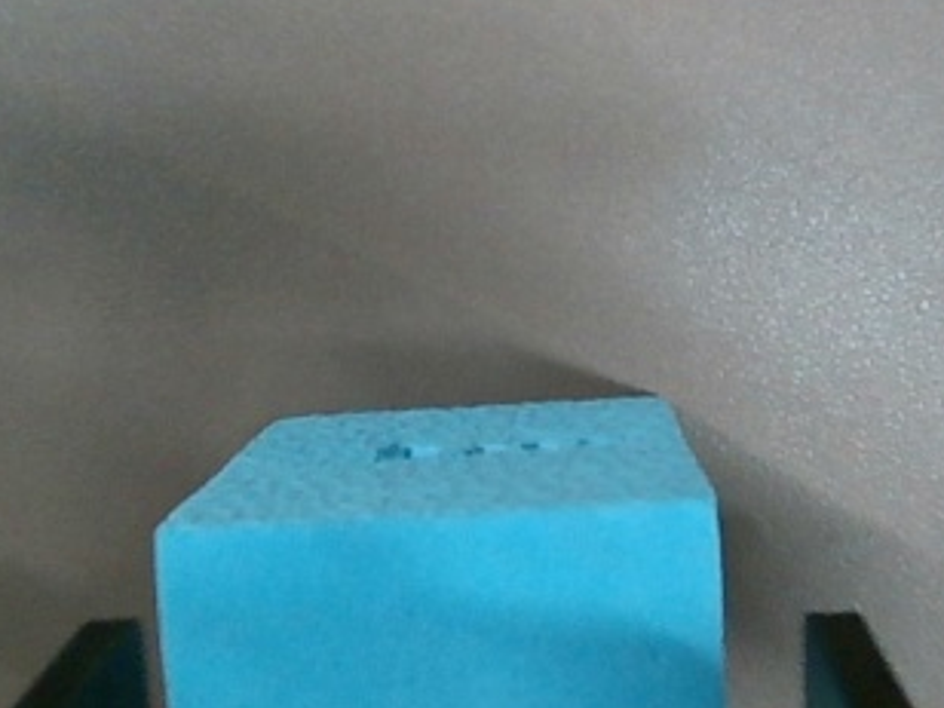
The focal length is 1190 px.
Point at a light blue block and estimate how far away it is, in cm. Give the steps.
Location: (442, 642)
Edge pixels: (171, 697), (722, 667)
Size in the image = √((722 − 171)² + (697 − 667)²) = 552 px
Real size ≈ 5.7 cm
Depth = focal length × real size ÷ size in the image = 1190 × 5.7 ÷ 552 = 12.3 cm
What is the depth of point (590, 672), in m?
0.121
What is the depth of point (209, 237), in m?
0.179
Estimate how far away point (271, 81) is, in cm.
17.9
